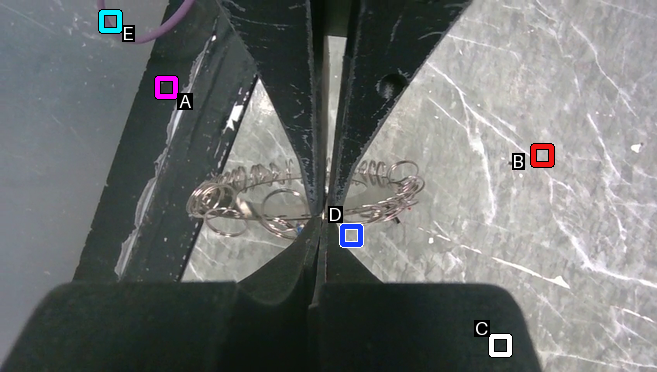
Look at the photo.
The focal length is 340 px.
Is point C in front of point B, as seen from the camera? Yes
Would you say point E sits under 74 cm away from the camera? Yes
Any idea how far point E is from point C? Approximately 47.6 cm
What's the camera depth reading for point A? Approximately 37.6 cm
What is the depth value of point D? Approximately 39.3 cm
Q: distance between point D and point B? Approximately 24.0 cm
